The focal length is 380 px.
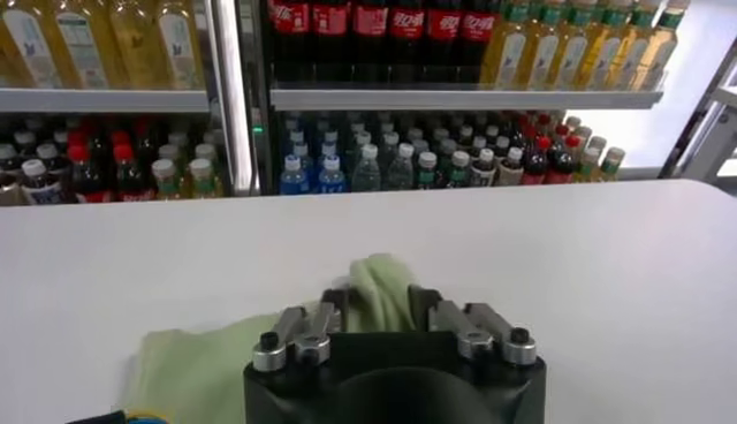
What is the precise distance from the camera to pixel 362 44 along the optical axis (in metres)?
0.64

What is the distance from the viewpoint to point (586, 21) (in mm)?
721

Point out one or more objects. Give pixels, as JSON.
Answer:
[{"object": "shirt", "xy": [379, 280]}]

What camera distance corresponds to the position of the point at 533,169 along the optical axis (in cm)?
75.0

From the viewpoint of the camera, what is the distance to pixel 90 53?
583 millimetres

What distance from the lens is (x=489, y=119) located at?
874mm

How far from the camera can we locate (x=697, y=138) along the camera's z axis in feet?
2.61
